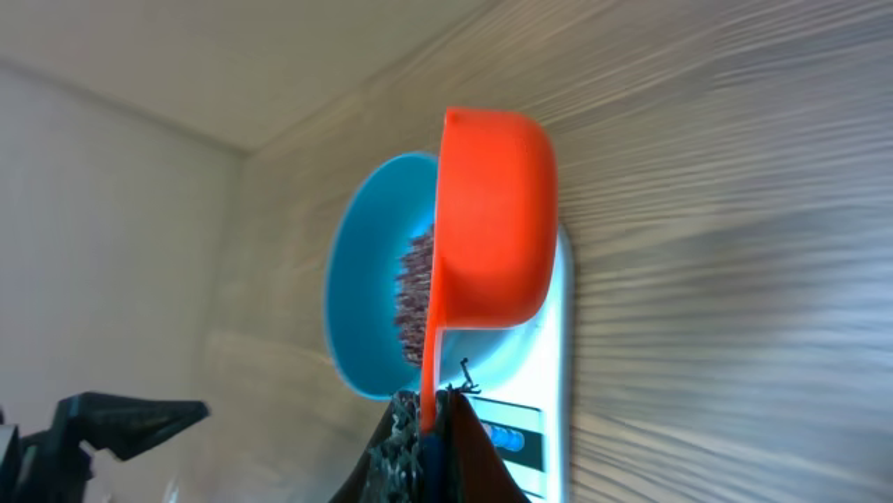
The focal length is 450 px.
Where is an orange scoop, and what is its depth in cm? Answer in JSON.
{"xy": [497, 190], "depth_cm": 10.1}
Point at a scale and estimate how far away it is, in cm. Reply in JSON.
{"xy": [519, 362], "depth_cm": 30.6}
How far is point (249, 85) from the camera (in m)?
0.68
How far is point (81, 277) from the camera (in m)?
0.78
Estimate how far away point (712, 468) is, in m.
0.23
